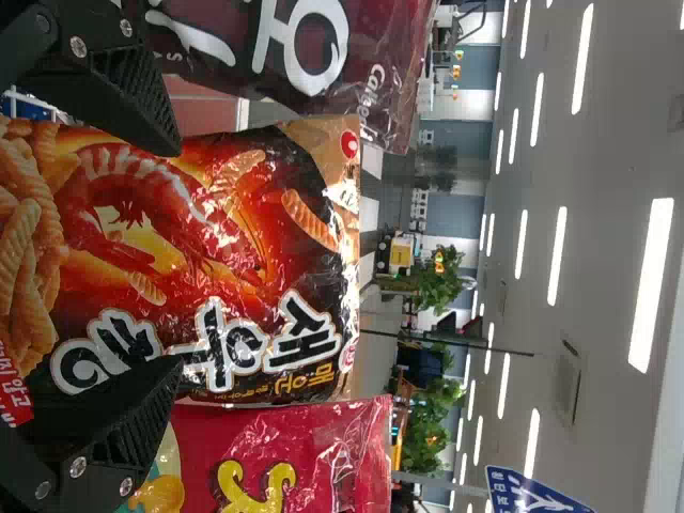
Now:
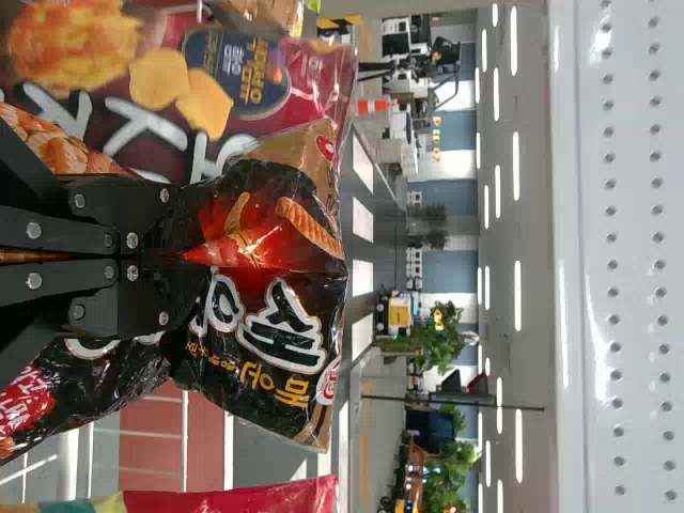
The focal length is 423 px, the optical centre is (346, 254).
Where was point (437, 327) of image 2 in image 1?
[437, 269]
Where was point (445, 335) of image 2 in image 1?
[444, 277]
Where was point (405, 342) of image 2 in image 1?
[404, 282]
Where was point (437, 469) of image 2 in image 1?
[423, 402]
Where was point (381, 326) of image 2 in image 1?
[381, 264]
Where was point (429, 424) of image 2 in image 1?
[419, 361]
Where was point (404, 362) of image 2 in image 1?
[401, 301]
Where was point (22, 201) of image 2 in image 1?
moved
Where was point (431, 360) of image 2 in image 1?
[428, 301]
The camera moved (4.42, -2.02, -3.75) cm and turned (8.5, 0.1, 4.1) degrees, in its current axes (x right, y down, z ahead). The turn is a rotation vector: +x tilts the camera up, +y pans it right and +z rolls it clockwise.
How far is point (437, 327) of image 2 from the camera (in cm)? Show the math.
Match in image 1: (437, 269)
Lens distortion: small
Corrected for the turn = (437, 269) rotated by (-8.5, -0.1, -4.1) degrees = (441, 326)
Disparity in x = 441 − 437 = 4 px, too small to triangulate
Depth by eye ≈ 724.9 cm
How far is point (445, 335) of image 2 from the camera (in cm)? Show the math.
Match in image 1: (444, 277)
Lens distortion: small
Corrected for the turn = (444, 277) rotated by (-8.5, -0.1, -4.1) degrees = (449, 334)
Disparity in x = 449 − 445 = 4 px, too small to triangulate
Depth by eye ≈ 723.7 cm
